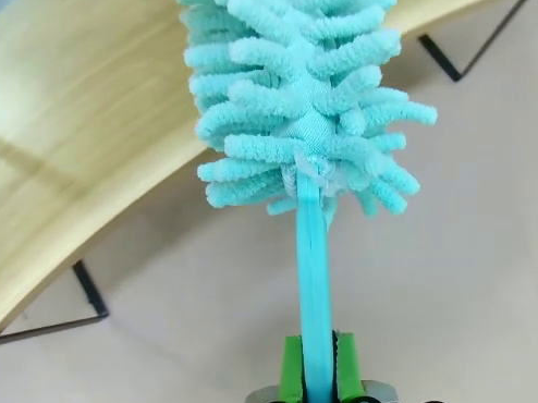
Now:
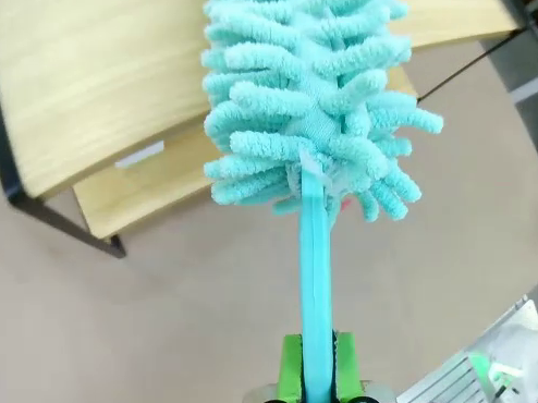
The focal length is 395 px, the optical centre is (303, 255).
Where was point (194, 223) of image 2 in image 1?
[196, 255]
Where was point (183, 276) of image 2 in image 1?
[190, 337]
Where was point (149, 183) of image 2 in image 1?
[25, 230]
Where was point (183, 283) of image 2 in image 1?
[192, 348]
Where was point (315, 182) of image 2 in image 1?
moved
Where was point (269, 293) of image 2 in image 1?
hidden
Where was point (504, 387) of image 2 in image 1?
out of view
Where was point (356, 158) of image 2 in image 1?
moved
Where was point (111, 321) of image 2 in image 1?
out of view
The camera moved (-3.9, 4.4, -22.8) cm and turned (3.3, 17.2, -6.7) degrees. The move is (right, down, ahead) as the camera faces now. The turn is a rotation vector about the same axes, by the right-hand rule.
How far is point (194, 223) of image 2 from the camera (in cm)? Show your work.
Match in image 1: (196, 255)
Lens distortion: small
With the camera's turn undone = (196, 255) rotated by (-3.3, -17.2, 6.7) degrees = (52, 258)
Disparity in x = 52 - 194 = -142 px
Pixels from centre = 52 - 303 = -251 px
Depth = (focal length * move right - pixels from centre * move ahead) / disparity = (395 * (-3.9) - (-251) * (-22.8)) / (-142) = (-1540.5 - 5722.8) / (-142) = -7263.3 / (-142) = 51.1 cm
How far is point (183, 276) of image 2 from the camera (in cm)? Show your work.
Match in image 1: (190, 337)
Lens distortion: small
With the camera's turn undone = (190, 337) rotated by (-3.3, -17.2, 6.7) degrees = (30, 352)
Disparity in x = 30 - 183 = -153 px
Pixels from centre = 30 - 303 = -273 px
Depth = (focal length * move right - pixels from centre * move ahead) / disparity = (395 * (-3.9) - (-273) * (-22.8)) / (-153) = (-1540.5 - 6224.4) / (-153) = -7764.9 / (-153) = 50.8 cm
